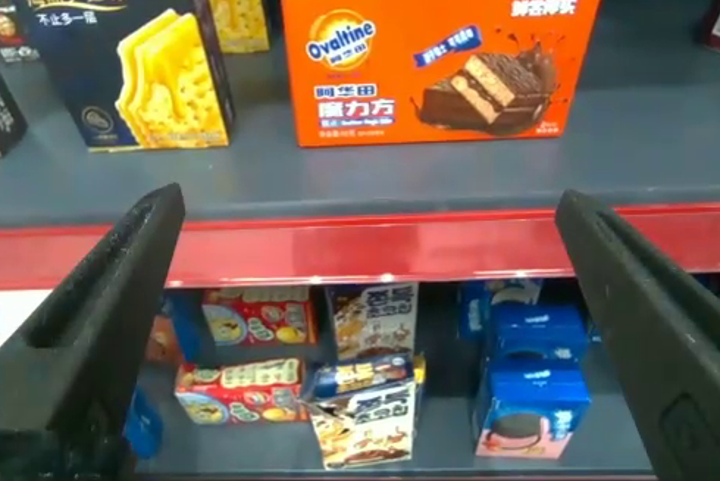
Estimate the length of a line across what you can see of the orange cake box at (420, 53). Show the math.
Physical size ≈ 16.9 cm
Edges: (288, 59), (587, 46)
Apparent size = √((587 − 288)² + (59 − 46)²) = 299 px
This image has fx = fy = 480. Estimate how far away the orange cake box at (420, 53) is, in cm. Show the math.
Distance = focal length × physical size / apparent size = 480 × 16.9 / 299 = 27.1 cm
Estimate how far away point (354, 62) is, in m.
0.279
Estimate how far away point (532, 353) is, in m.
0.522
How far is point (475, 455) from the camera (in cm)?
55.4
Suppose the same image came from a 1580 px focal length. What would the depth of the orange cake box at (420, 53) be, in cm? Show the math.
Distance = focal length × physical size / apparent size = 1580 × 16.9 / 299 = 89.3 cm
